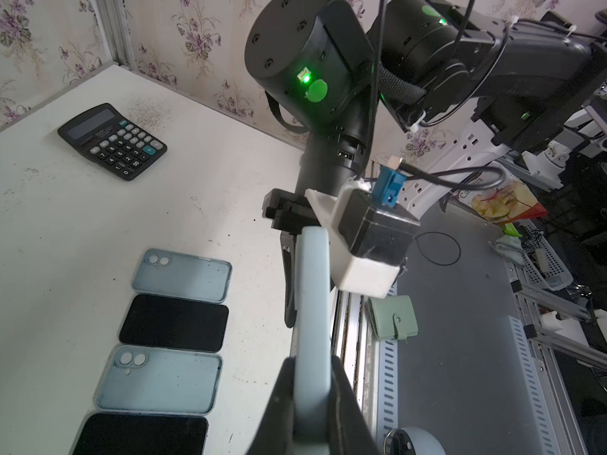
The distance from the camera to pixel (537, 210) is 27.3 in.
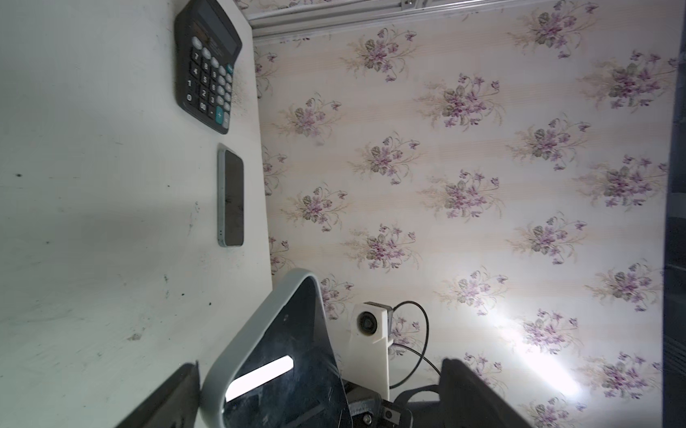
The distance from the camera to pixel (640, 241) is 28.0 in.
